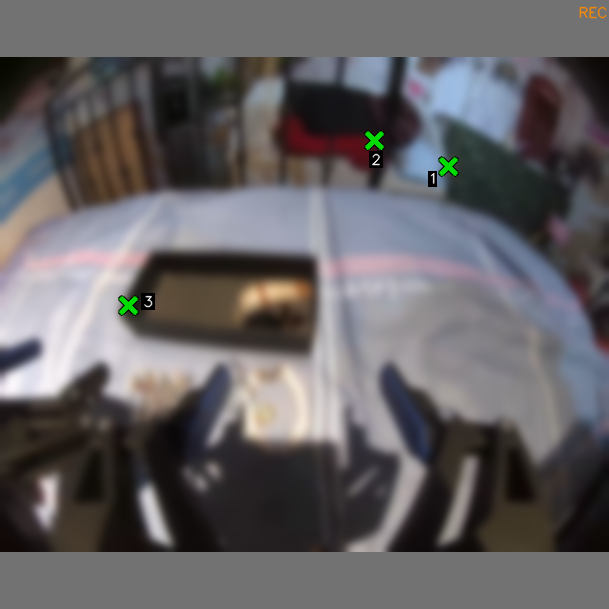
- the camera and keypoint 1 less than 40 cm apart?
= No
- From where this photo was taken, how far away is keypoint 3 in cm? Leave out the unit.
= 19.5
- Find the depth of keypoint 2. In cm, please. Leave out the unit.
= 89.2
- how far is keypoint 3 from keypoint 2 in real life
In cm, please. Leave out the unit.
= 117.4
